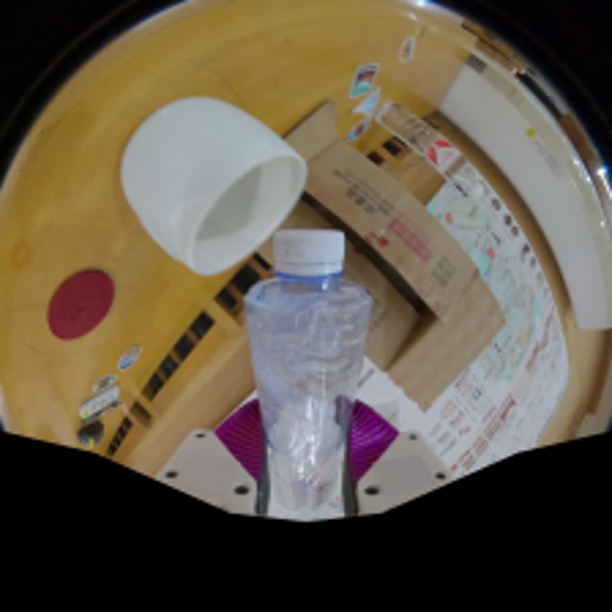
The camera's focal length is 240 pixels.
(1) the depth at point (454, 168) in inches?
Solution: Approximately 11.5 inches.
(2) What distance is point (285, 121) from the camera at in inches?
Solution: I'd estimate 7.8 inches.
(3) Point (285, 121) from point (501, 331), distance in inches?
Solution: About 28.3 inches apart.
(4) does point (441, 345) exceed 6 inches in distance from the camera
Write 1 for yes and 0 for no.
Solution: 1
